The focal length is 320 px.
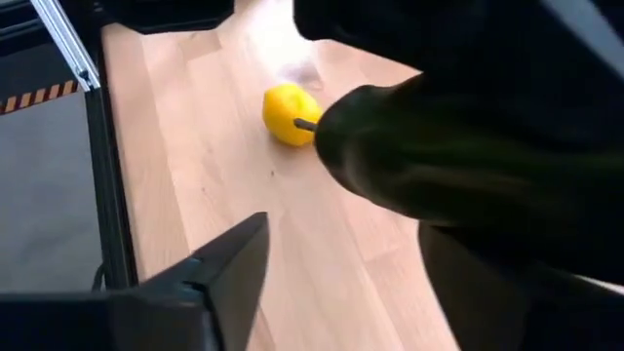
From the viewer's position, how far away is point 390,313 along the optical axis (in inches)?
10.55

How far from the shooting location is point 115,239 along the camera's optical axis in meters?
0.308

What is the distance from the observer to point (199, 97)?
39.0 cm

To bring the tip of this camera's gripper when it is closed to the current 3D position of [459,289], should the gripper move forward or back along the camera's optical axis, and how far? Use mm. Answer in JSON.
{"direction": "back", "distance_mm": 32}

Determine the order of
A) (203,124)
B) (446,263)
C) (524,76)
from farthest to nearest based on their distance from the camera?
(203,124), (446,263), (524,76)

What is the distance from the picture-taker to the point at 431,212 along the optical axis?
81mm

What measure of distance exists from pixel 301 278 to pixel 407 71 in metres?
0.280

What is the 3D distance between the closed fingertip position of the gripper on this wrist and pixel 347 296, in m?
0.189

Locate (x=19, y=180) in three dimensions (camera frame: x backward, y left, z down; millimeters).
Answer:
(-349, 327, 5)

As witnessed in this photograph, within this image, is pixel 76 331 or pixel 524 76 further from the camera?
pixel 524 76

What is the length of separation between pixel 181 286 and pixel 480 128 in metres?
0.069

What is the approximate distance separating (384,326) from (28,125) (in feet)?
1.531

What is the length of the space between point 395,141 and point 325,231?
235 mm

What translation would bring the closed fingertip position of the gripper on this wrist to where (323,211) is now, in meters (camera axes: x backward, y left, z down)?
(-0.205, -0.001, 0.016)

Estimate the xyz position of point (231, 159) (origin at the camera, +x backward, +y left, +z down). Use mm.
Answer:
(-347, 88, -19)

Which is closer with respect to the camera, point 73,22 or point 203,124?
point 203,124

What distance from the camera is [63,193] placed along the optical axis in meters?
0.337

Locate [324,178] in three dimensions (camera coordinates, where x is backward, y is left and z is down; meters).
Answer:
(-0.331, -0.013, 0.003)

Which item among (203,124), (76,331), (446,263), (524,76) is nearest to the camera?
(76,331)

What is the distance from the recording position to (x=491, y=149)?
65 mm

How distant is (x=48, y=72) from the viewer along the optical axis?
42.0cm

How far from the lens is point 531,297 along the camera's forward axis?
57 millimetres

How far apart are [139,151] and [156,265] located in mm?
138

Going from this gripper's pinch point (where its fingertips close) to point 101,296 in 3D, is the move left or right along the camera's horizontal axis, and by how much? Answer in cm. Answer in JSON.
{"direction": "left", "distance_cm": 3.4}

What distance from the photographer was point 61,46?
1.251ft

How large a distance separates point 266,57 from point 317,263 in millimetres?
279

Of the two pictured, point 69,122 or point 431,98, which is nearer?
point 431,98
